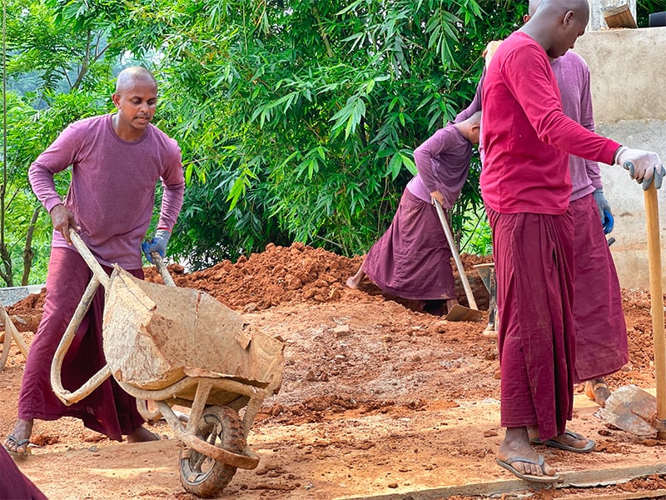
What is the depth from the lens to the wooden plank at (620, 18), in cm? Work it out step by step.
Opposite edges: (603, 18), (634, 18)
Real span across the line of sight ~ 24.9 cm
Span in pixels = 634 - 603 = 31 px
Focal length ~ 920 px
Depth = focal length * real span / span in pixels = 920 * 24.9 / 31 = 739.0 cm
